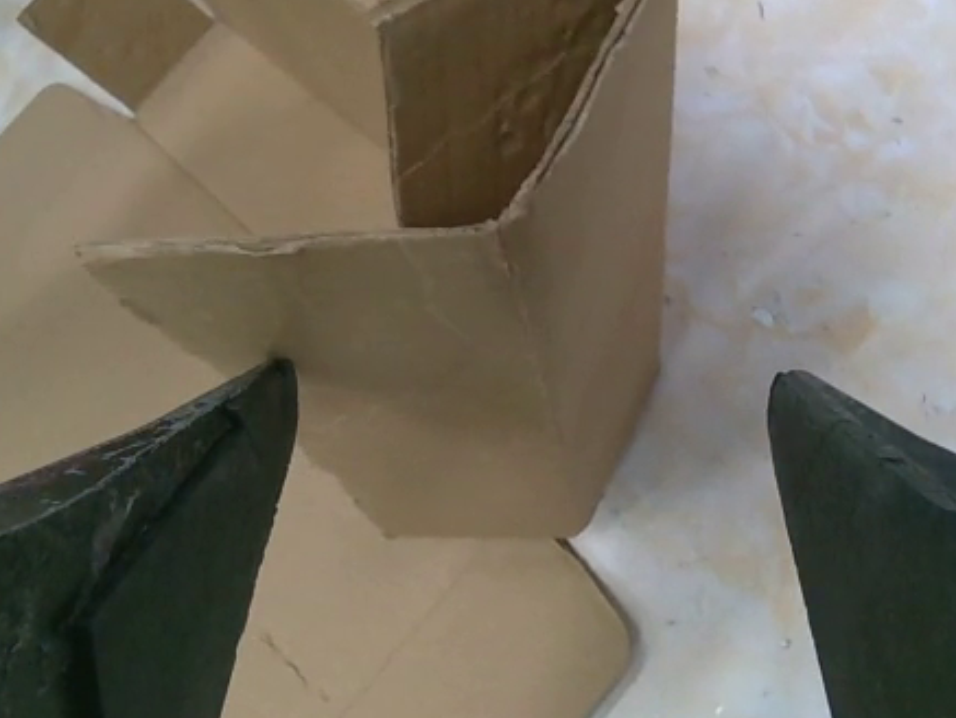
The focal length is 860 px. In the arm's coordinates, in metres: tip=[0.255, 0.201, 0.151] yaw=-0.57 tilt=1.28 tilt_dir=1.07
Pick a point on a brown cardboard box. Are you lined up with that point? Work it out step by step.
Brown cardboard box: pixel (480, 303)
Spot straight below the gripper: (529, 401)
Offset right in the image ≈ 0.000 m
Offset up in the image ≈ 0.007 m
Image right, in the arm's axes = (cos(yaw), sin(yaw)) = (cos(-0.57), sin(-0.57)) = (0.842, -0.540)
Image up, in the arm's axes = (-sin(yaw), cos(yaw)) = (0.540, 0.842)
Move = offset right × image right + offset up × image up = 0.000 × (0.842, -0.540) + 0.007 × (0.540, 0.842) = (0.004, 0.006) m
Target = tip + move = (0.255, 0.201) + (0.004, 0.006) = (0.259, 0.207) m
Distance to move = √(0.004² + 0.006²) = 0.007 m
Lined up (within 0.02 m)? 0.007 < 0.02, so yes
